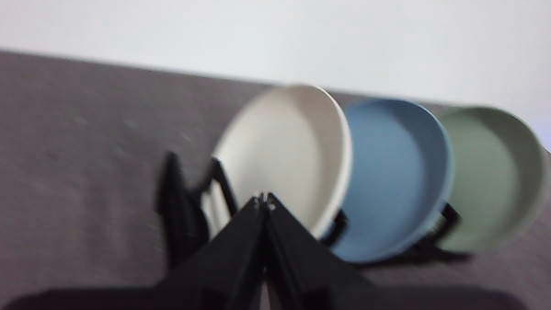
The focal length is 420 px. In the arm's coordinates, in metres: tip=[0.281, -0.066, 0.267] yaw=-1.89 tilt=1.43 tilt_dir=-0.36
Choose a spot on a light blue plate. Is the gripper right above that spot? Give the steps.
Light blue plate: pixel (398, 190)
Where the gripper would land: below the picture
Error right in the picture ≈ 0.200 m
Error up in the picture ≈ 0.267 m
Picture right, in the arm's axes = (cos(yaw), sin(yaw)) = (cos(-1.89), sin(-1.89)) = (-0.314, -0.949)
Picture up, in the arm's axes = (-sin(yaw), cos(yaw)) = (0.949, -0.314)
Move = error right * picture right + error up * picture up = 0.200 * (-0.314, -0.949) + 0.267 * (0.949, -0.314) = (0.191, -0.274) m
New position = tip + move = (0.281, -0.066) + (0.191, -0.274) = (0.472, -0.340) m
Length of the move = sqrt(0.191^2 + (-0.274)^2) = 0.334 m
Lined up (within 0.02 m)? 0.334 >= 0.02, so no
